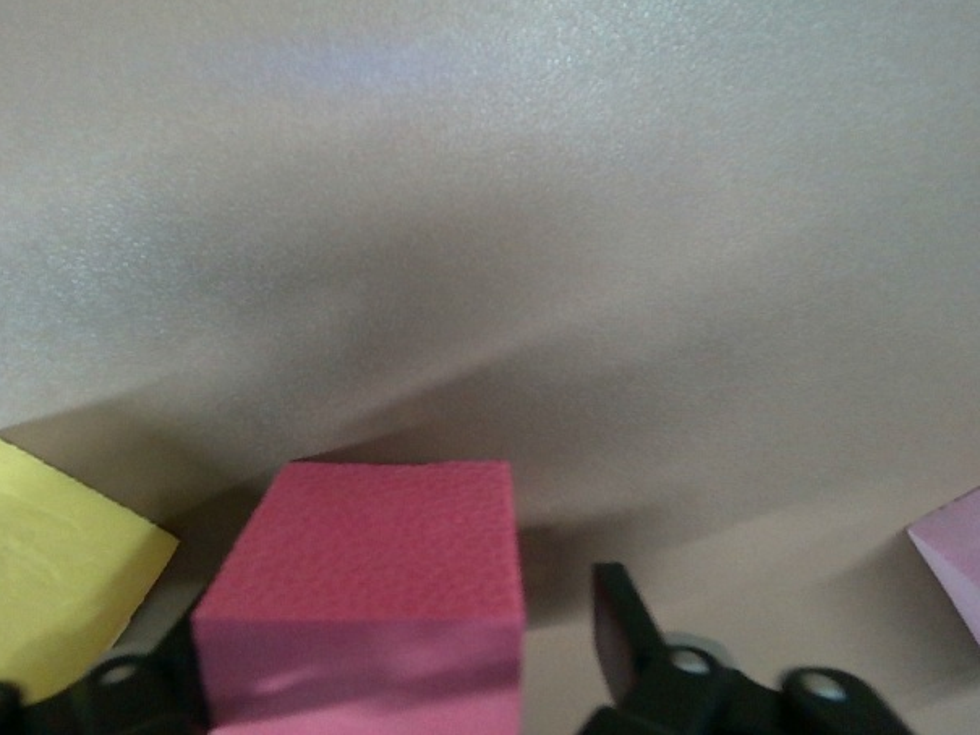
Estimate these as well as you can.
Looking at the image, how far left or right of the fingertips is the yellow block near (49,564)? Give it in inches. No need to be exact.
4 in left
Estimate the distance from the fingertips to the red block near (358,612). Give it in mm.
53 mm
